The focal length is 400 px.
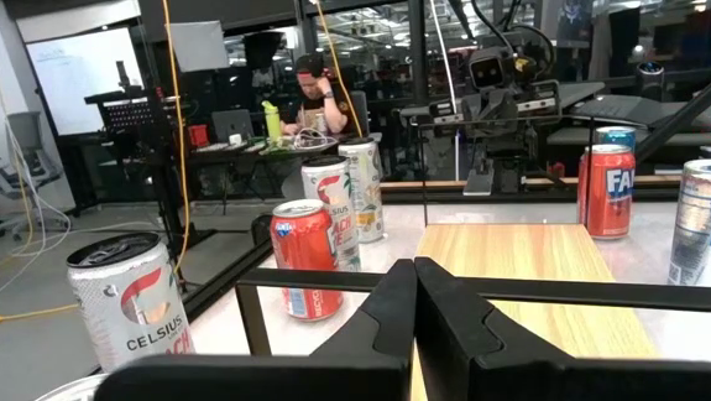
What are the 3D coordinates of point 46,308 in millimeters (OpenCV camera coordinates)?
(-1930, 677, 2554)

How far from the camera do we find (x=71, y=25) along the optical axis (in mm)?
3908

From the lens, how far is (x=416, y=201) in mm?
797

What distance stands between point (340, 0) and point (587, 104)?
2.75 meters

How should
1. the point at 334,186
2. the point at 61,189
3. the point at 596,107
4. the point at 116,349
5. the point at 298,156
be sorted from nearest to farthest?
the point at 116,349 → the point at 334,186 → the point at 596,107 → the point at 298,156 → the point at 61,189

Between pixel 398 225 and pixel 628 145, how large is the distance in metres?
0.36

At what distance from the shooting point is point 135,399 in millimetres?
37

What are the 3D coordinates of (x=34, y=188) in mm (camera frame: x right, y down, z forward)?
(-3189, -116, 4076)

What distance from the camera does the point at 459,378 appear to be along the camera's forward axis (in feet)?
0.21

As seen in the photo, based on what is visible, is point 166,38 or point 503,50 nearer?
point 503,50

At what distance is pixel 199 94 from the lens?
3.67m

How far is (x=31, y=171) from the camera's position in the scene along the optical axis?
4128 millimetres

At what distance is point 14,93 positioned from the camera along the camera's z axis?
4.11 m

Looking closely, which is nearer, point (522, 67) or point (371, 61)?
point (522, 67)

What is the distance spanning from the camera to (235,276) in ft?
1.82

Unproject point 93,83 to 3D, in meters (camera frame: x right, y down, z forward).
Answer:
(-2.564, -1.145, 4.012)

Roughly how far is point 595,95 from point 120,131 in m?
2.48

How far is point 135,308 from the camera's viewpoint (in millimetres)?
243

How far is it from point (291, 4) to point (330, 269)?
3521 millimetres

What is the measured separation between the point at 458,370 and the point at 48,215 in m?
5.26

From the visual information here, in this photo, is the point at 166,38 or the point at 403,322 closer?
the point at 403,322

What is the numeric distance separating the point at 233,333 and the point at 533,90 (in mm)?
495

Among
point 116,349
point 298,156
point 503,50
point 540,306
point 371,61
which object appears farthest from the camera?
point 371,61
